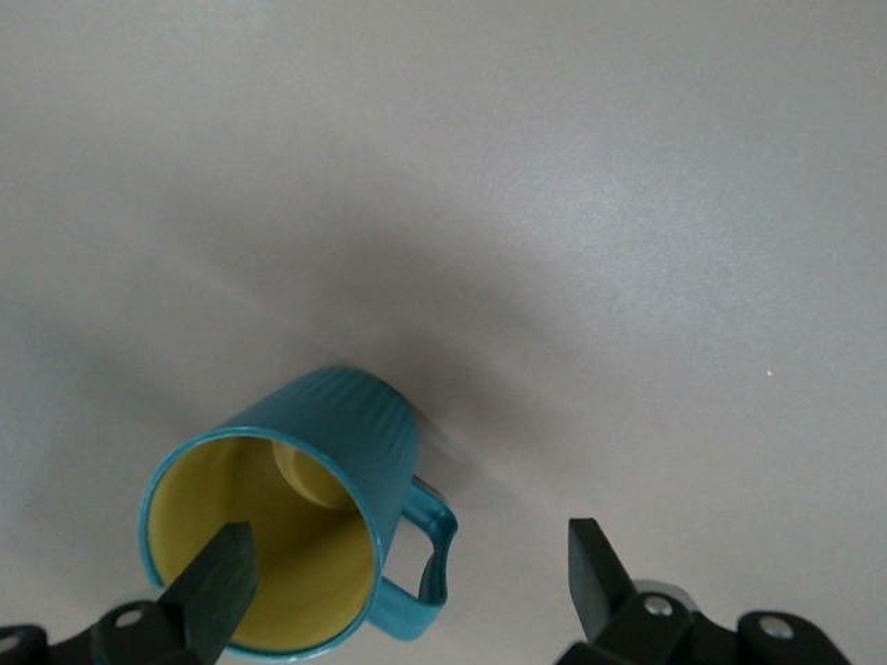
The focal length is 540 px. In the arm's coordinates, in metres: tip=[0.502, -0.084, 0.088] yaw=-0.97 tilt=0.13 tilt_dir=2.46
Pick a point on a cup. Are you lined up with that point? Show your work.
Cup: at (325, 506)
Spot straight below the gripper: (447, 429)
Offset right in the picture ≈ -0.059 m
Offset up in the picture ≈ -0.037 m
Picture right, in the arm's axes = (cos(yaw), sin(yaw)) = (cos(-0.97), sin(-0.97)) = (0.565, -0.825)
Picture up, in the arm's axes = (-sin(yaw), cos(yaw)) = (0.825, 0.565)
Move = offset right · picture right + offset up · picture up = -0.059 · (0.565, -0.825) + (-0.037) · (0.825, 0.565) = (-0.064, 0.028) m
New position = tip + move = (0.502, -0.084) + (-0.064, 0.028) = (0.438, -0.056) m
Distance to move = √((-0.064)² + 0.028²) = 0.070 m
Lined up (within 0.02 m)? 0.070 ≥ 0.02, so no
